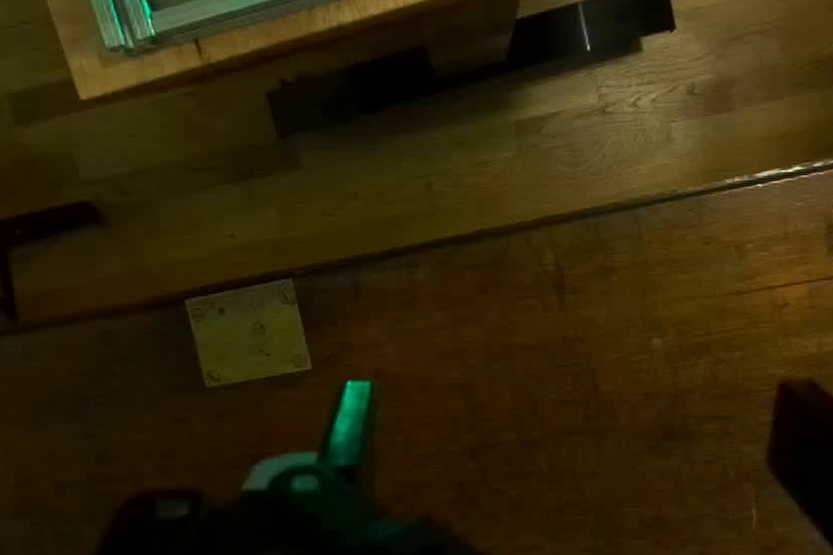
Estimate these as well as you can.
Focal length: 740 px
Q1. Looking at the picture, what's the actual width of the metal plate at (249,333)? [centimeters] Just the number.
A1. 7.9

